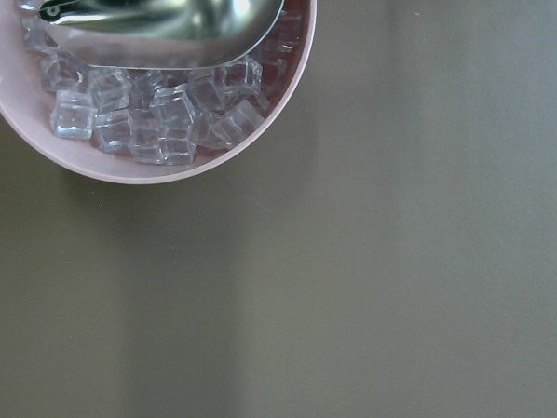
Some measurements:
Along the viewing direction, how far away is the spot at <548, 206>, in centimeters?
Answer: 33.0 centimeters
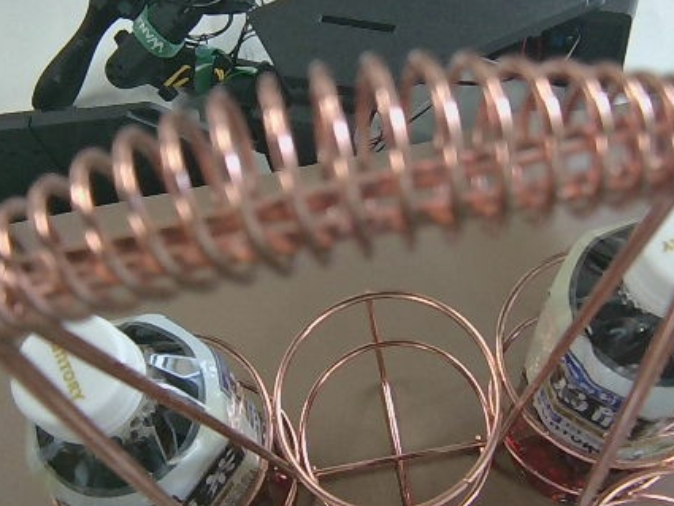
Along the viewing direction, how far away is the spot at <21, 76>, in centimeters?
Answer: 67.9 centimeters
